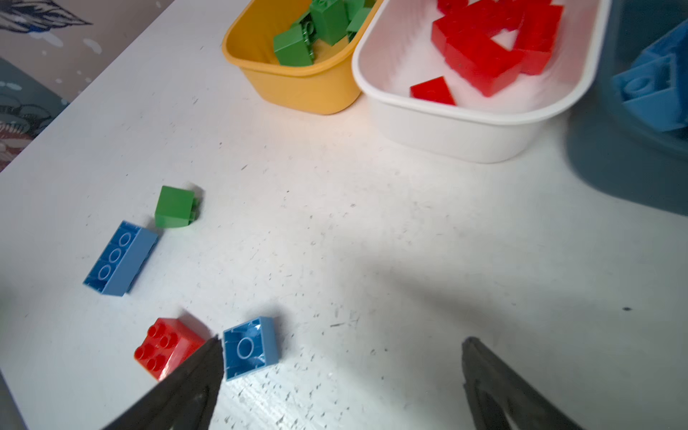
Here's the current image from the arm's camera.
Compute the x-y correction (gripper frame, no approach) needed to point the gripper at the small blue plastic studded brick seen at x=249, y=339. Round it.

7 cm left, 7 cm down

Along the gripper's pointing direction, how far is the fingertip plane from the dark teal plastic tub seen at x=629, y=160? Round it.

8 cm

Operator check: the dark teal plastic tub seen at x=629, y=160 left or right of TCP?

Right

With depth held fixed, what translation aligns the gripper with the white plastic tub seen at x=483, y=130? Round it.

10 cm right, 6 cm up

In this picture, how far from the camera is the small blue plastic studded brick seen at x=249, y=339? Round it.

18 cm

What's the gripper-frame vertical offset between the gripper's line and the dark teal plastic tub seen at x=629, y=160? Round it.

5 cm up

